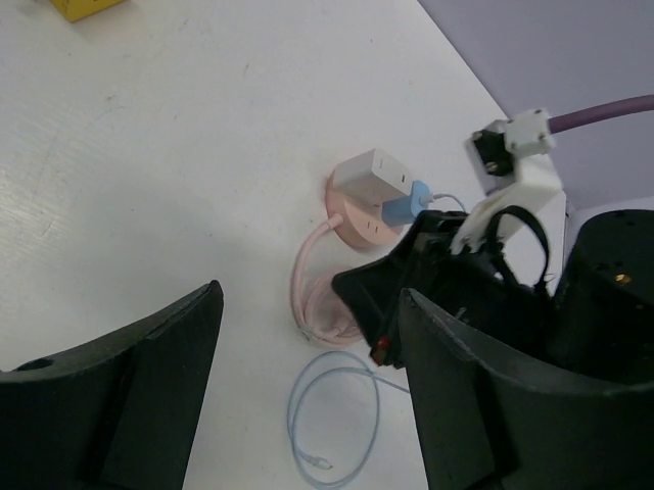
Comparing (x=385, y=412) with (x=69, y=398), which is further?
(x=385, y=412)

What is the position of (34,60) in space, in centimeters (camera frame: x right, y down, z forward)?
(-20.2, -13.0, 27.4)

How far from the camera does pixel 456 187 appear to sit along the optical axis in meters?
0.59

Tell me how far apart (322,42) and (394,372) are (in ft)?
1.27

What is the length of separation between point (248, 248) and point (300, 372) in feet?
0.42

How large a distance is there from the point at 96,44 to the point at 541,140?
1.038ft

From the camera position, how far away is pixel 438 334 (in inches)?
3.93

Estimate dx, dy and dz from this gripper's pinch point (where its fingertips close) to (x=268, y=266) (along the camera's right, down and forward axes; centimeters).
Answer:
(-4.7, 0.0, 22.4)

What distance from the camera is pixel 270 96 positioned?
399 millimetres

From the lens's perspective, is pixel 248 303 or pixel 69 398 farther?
pixel 248 303

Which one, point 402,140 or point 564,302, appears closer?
point 564,302

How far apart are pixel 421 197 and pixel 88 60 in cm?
31.7

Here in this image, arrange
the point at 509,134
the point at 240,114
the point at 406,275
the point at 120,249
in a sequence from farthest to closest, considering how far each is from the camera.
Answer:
1. the point at 240,114
2. the point at 120,249
3. the point at 406,275
4. the point at 509,134

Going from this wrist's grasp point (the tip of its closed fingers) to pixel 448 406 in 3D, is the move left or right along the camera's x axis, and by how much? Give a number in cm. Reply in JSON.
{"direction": "right", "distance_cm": 3.4}

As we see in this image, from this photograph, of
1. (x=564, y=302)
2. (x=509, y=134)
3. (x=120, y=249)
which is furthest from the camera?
(x=120, y=249)

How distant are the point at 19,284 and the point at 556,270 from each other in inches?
33.36

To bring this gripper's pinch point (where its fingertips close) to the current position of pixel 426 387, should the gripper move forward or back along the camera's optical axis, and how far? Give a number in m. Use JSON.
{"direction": "back", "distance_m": 0.038}

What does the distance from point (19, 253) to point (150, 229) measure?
0.276 feet

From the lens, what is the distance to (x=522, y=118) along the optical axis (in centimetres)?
19.7

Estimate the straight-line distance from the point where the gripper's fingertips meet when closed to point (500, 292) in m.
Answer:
0.12

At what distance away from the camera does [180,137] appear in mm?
335

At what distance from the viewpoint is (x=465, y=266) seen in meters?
0.23

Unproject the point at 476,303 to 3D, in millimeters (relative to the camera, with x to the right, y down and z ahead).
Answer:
(81, 30, 215)

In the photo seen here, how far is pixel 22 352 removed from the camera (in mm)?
251

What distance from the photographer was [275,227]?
0.38m

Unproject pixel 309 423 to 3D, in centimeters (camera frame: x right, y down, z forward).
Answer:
(-1.6, 16.8, 38.1)

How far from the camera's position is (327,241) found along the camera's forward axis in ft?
1.39
